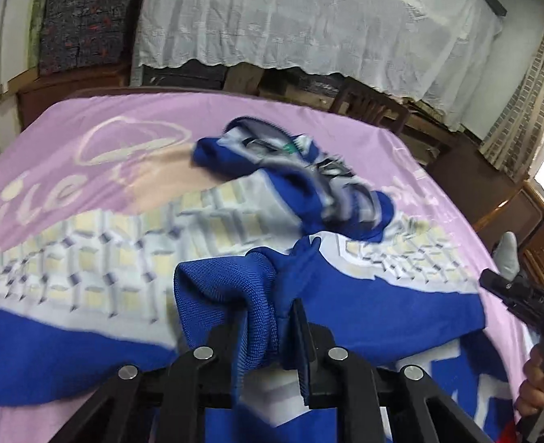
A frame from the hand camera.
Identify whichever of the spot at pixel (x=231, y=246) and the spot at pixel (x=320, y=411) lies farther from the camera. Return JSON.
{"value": "spot at pixel (x=231, y=246)"}
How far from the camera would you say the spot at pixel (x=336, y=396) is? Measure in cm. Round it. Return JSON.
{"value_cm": 6}
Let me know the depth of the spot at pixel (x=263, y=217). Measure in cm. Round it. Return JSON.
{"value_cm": 21}
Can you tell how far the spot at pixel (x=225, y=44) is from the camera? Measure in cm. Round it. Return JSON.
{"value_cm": 80}
